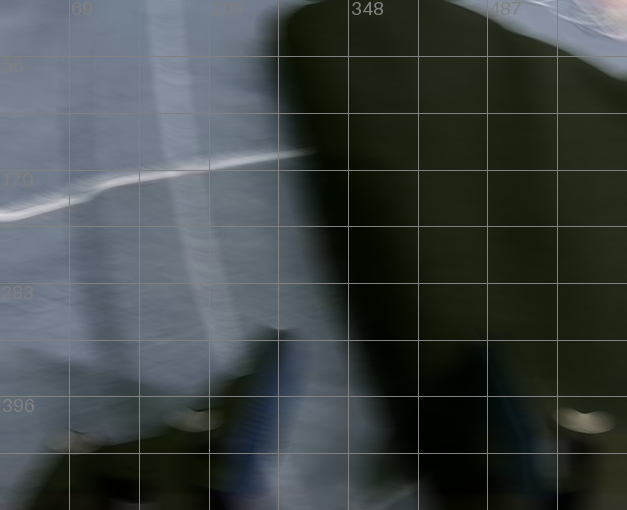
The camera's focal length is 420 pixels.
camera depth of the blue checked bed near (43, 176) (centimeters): 11
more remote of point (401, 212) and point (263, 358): point (401, 212)
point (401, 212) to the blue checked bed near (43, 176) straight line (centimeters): 12
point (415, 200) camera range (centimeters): 13
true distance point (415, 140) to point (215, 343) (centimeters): 9
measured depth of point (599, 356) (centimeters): 14
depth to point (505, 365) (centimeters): 9
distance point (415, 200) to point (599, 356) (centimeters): 10
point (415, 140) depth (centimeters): 14
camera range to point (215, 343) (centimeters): 12
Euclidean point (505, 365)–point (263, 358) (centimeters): 6
